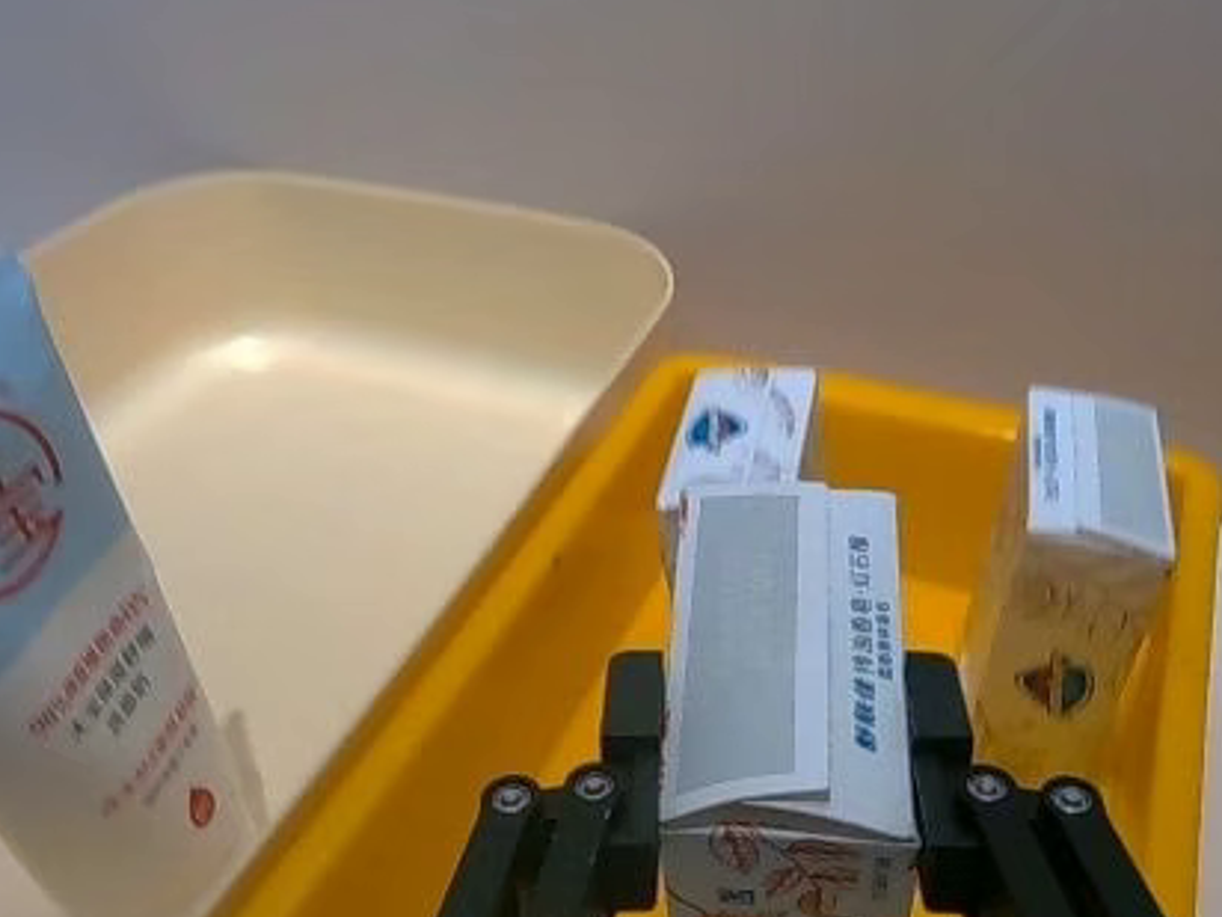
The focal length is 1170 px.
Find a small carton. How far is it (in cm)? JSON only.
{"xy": [787, 817], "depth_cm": 14.9}
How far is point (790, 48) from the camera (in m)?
0.391
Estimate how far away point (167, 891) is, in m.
0.278
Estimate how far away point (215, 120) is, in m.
0.495
